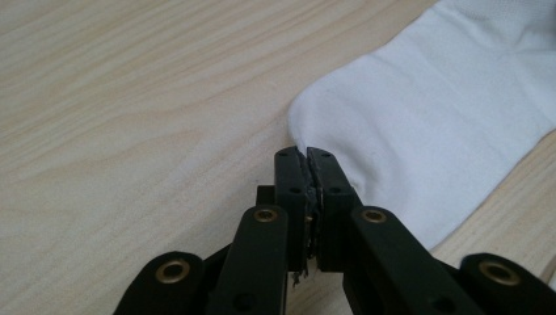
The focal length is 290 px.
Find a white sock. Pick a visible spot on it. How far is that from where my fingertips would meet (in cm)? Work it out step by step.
Where the fingertips would meet: at (302, 176), depth ≈ 11.4 cm
White sock: at (432, 114), depth ≈ 11.9 cm
Ahead = object depth − fingertip depth = 11.9 − 11.4 = 0.5 cm
Right of the fingertips ≈ 5.5 cm
Down from the fingertips ≈ -2.5 cm
Straight-line distance = √(ahead² + right² + down²) = √(0.5² + 5.5² + (-2.5)²) = 6.1 cm
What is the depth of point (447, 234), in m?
0.110
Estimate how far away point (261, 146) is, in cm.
12.3
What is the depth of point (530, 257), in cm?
10.7
